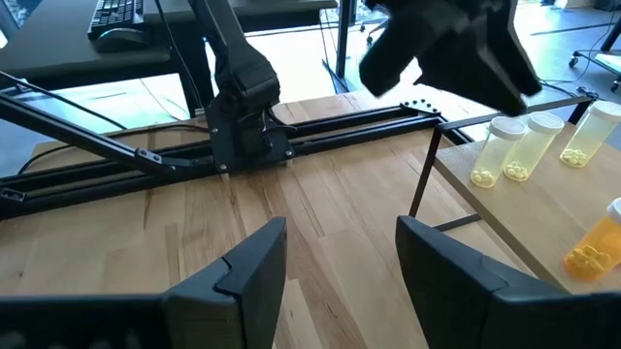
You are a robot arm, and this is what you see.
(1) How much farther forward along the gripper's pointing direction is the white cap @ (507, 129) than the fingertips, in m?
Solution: Looks like 0.162 meters.
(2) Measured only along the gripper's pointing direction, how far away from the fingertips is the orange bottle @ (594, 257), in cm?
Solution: 8.4 centimeters ahead.
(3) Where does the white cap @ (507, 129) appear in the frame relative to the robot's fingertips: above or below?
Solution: The white cap @ (507, 129) appears above the robot's fingertips in the frame.
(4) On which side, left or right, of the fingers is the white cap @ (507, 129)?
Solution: Pretty sure it's right.
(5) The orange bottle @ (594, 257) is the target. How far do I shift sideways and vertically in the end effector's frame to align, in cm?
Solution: The alignment correction needed for the orange bottle @ (594, 257) in the gripper's frame is 17.9 centimeters right and 7.2 centimeters down.
